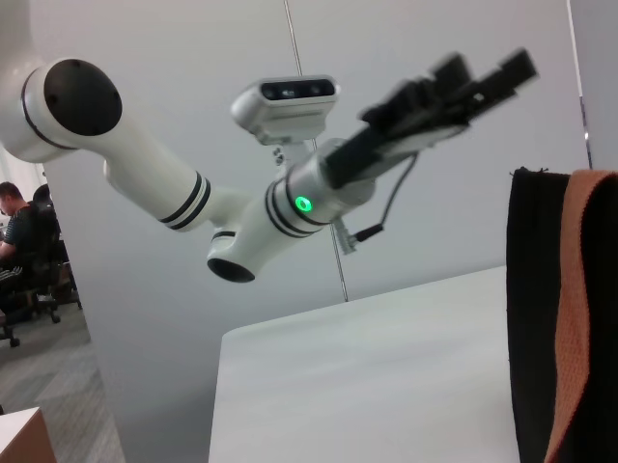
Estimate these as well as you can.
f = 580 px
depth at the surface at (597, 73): 32.9 in
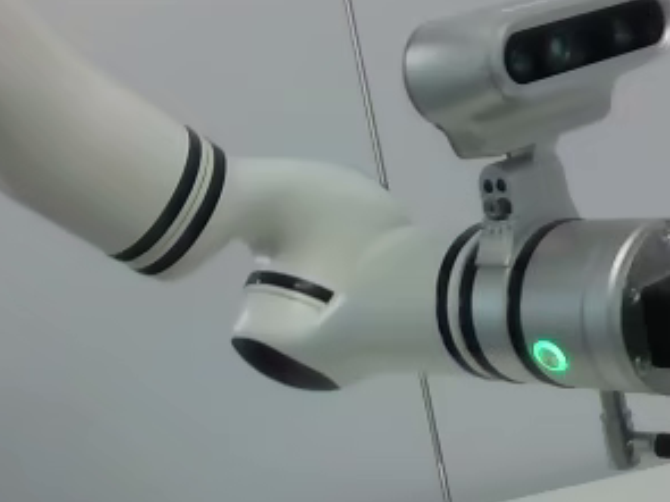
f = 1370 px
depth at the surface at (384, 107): 33.7 in
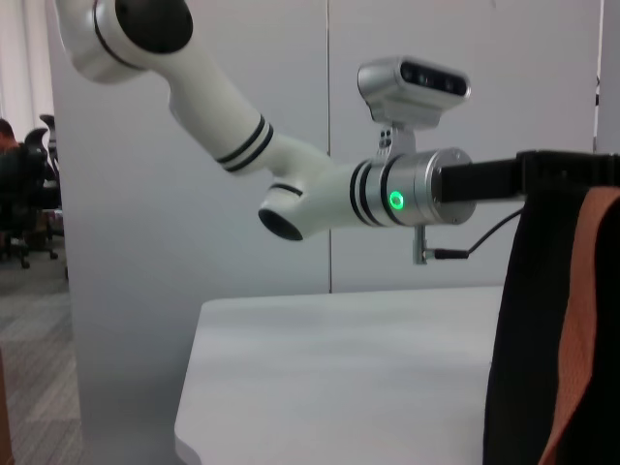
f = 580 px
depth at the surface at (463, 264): 36.6 in
